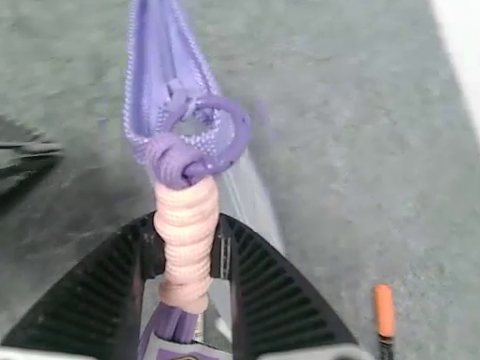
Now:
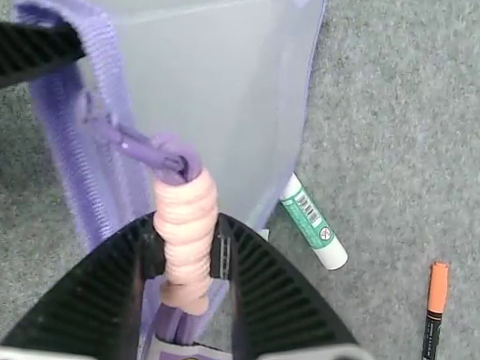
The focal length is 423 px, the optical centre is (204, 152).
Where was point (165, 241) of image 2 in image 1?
moved
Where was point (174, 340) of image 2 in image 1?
moved
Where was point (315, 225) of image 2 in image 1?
hidden
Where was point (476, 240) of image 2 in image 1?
[414, 256]
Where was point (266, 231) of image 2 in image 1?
hidden
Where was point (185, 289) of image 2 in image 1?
moved
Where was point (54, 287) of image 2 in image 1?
on the gripper
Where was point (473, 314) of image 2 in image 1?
[426, 330]
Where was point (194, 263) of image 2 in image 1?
moved
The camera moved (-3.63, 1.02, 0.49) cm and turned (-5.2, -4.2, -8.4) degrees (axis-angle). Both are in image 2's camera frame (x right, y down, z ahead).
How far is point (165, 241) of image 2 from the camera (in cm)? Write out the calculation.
In image 1: it moved, so can't triangulate
Depth ≈ 12.2 cm
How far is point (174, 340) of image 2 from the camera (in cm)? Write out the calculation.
In image 1: it moved, so can't triangulate
Depth ≈ 12.9 cm
